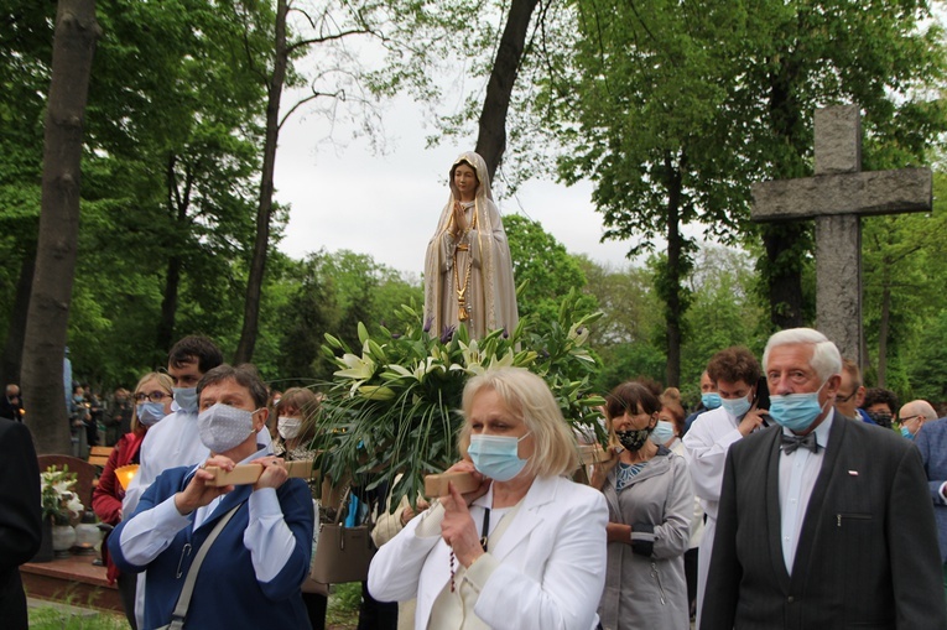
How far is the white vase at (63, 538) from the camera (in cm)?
912.5
